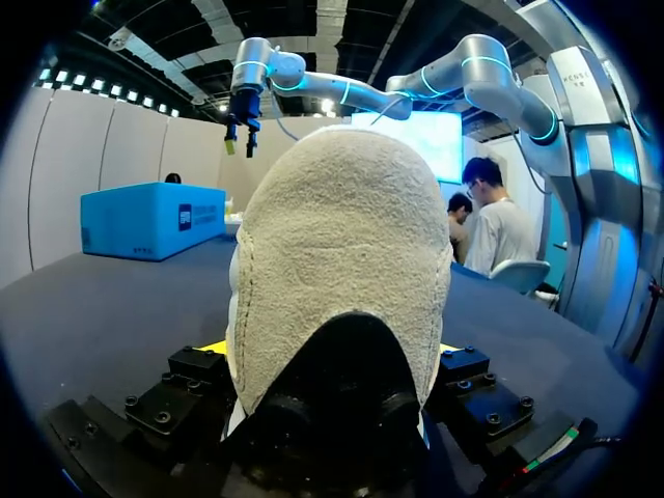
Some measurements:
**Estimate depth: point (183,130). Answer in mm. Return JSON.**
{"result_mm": 1784}

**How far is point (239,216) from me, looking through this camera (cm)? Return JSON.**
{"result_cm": 181.2}

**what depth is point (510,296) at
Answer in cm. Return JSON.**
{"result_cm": 27.0}

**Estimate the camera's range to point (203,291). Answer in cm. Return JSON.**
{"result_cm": 22.8}

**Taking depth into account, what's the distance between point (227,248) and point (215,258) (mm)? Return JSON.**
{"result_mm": 94}

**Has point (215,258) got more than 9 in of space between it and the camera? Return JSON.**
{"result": true}

